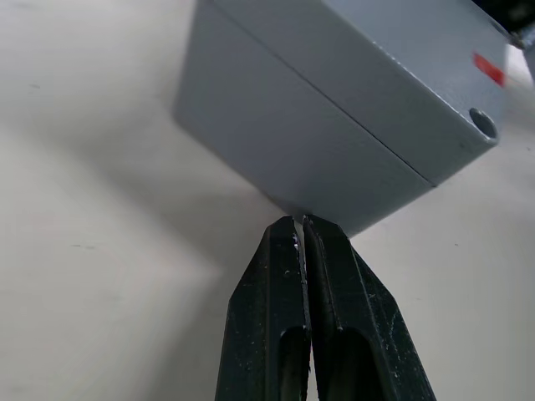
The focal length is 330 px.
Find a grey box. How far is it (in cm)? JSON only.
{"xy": [344, 104], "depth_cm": 7.2}
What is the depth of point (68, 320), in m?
0.07
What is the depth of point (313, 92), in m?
0.07
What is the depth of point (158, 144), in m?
0.10
